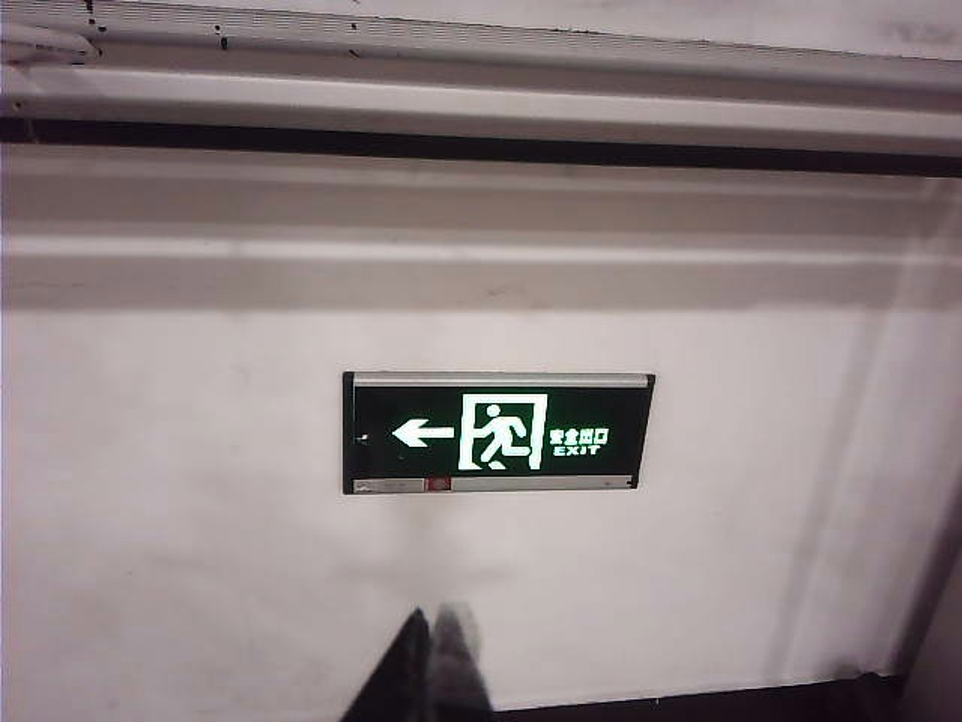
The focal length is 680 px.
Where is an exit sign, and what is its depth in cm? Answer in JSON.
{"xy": [562, 450], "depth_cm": 85.0}
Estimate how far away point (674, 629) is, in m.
0.980
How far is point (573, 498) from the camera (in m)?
0.873
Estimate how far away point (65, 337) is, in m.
0.717
